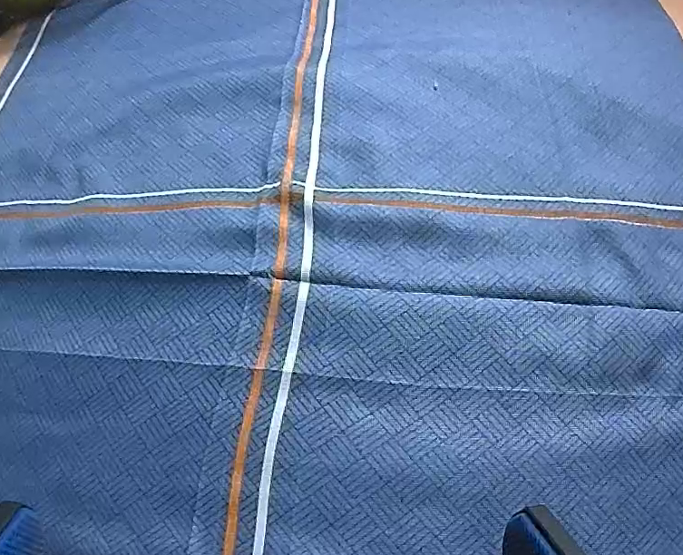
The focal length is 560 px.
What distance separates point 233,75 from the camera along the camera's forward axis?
0.846 ft

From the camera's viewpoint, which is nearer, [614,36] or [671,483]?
[671,483]

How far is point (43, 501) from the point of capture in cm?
16.6

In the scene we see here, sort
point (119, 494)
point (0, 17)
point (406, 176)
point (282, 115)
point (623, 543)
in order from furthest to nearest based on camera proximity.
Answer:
point (0, 17), point (282, 115), point (406, 176), point (119, 494), point (623, 543)

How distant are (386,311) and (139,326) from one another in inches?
3.58

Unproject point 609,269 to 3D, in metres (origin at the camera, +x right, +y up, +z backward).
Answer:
(0.099, 0.005, -0.188)

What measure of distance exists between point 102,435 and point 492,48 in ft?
0.784

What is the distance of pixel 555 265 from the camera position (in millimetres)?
191

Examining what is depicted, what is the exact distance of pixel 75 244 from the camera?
219 mm

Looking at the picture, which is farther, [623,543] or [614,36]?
[614,36]

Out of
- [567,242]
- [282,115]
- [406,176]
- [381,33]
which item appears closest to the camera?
[567,242]

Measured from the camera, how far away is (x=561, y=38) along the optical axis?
0.246 metres

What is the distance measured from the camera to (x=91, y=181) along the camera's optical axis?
0.237 meters

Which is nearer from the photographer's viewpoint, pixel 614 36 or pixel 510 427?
pixel 510 427

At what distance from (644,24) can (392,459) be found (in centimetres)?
26.1

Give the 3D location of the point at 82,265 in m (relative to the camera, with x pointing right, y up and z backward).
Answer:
(-0.106, 0.007, -0.213)

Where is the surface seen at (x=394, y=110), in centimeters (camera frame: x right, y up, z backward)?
(2.4, 7.3, -23.4)

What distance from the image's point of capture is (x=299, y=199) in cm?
21.6

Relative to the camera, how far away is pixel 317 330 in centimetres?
18.8

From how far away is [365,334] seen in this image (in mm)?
186

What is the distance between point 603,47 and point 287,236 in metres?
0.186

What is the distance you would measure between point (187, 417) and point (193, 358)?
22 millimetres
